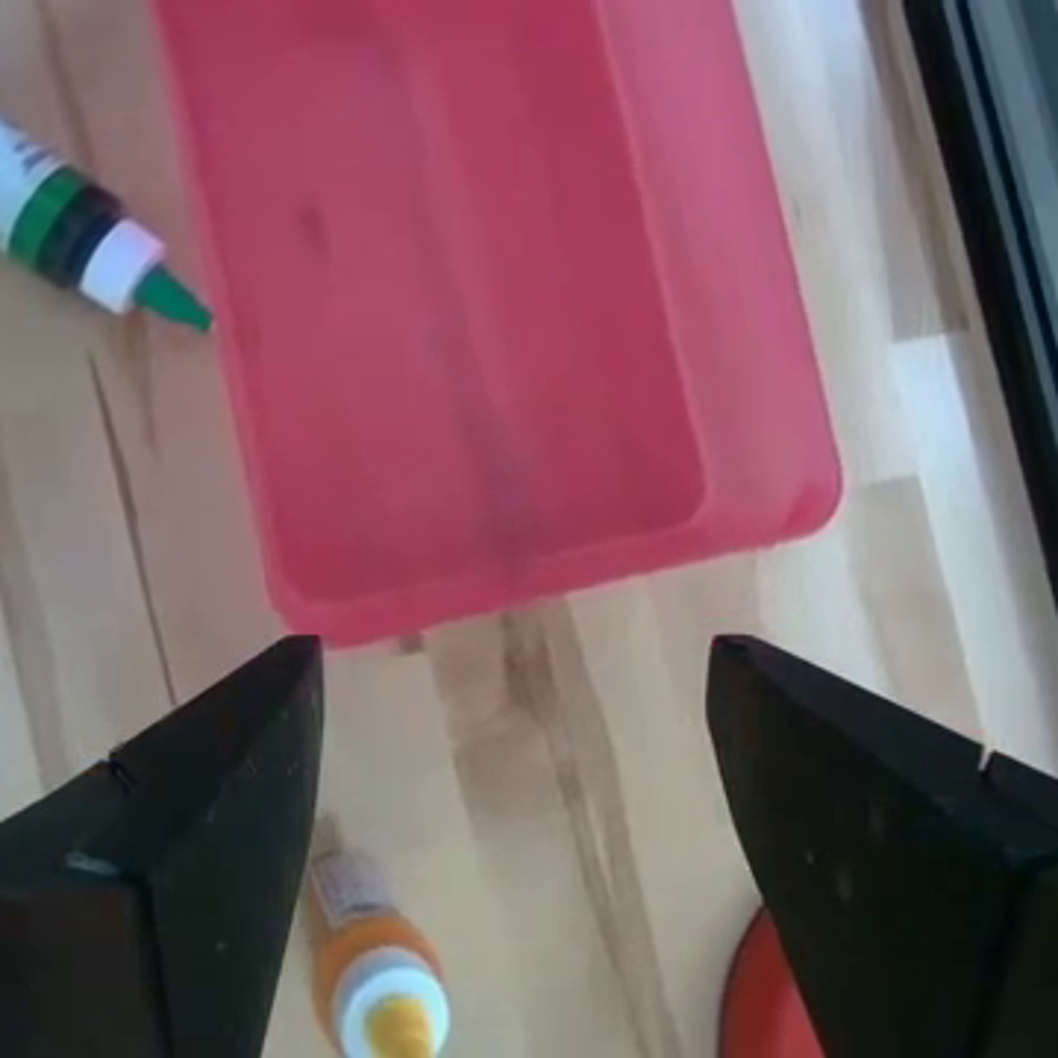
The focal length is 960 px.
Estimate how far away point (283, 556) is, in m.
0.33
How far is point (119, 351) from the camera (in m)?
0.32
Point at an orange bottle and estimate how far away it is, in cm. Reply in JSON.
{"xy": [383, 1009], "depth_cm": 22.7}
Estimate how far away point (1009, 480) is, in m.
0.40
